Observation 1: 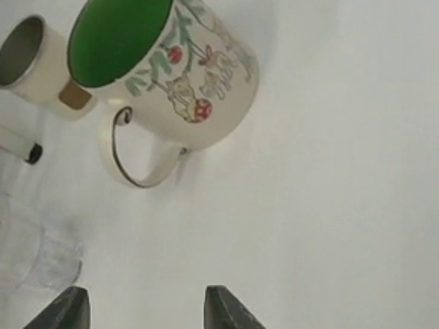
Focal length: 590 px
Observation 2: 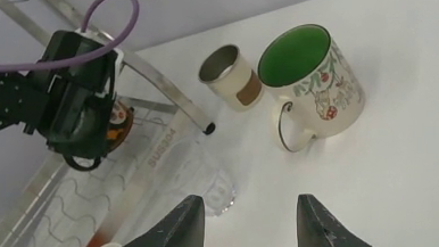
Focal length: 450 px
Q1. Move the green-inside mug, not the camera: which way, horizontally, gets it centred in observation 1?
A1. right

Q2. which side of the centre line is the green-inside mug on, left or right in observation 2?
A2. right

